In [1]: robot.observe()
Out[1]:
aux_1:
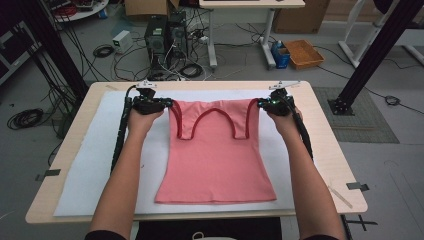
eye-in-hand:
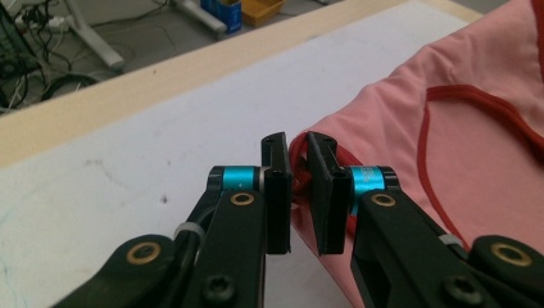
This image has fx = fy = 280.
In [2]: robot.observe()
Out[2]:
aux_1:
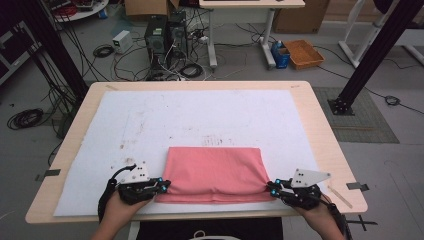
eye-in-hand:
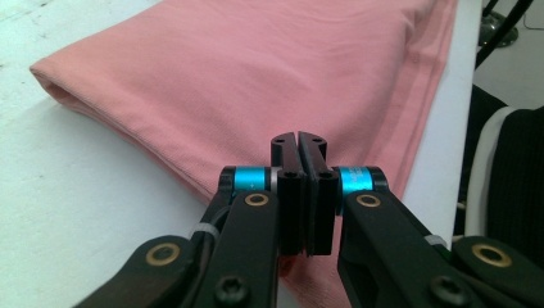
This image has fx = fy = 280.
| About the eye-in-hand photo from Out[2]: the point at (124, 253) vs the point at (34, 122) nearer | The point at (124, 253) |
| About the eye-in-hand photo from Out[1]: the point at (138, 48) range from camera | 140.6 centimeters |
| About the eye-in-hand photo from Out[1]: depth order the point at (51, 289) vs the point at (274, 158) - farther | The point at (51, 289) |
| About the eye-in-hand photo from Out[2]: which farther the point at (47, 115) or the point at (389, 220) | The point at (47, 115) |
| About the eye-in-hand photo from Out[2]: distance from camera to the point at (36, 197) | 11.9 centimeters |
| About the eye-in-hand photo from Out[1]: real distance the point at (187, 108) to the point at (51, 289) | 16.2 centimeters |
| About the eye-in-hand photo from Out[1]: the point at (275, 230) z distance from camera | 8.6 centimeters |
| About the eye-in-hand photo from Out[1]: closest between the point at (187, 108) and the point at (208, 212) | The point at (208, 212) |
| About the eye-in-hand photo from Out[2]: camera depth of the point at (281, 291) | 10.3 centimeters |
